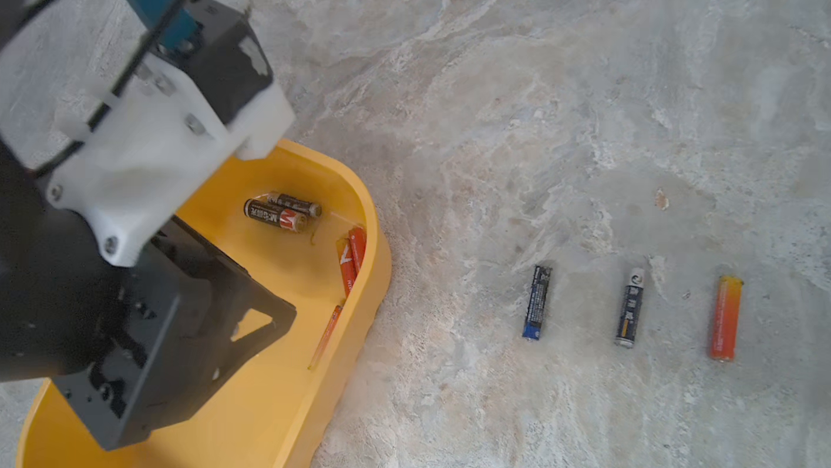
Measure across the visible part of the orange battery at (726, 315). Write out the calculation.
Physical span ≈ 4.3 cm
Edges: (721, 360), (731, 276)
Apparent span = √((731 - 721)² + (360 - 276)²) = 85 px
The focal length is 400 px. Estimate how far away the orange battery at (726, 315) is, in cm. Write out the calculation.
Depth = focal length · physical span / apparent span = 400 · 4.3 / 85 = 20.2 cm
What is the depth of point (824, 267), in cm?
21.4
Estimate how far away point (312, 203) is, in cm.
28.8
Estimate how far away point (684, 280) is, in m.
0.23
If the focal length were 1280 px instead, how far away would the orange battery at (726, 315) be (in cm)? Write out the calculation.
Depth = focal length · physical span / apparent span = 1280 · 4.3 / 85 = 64.8 cm
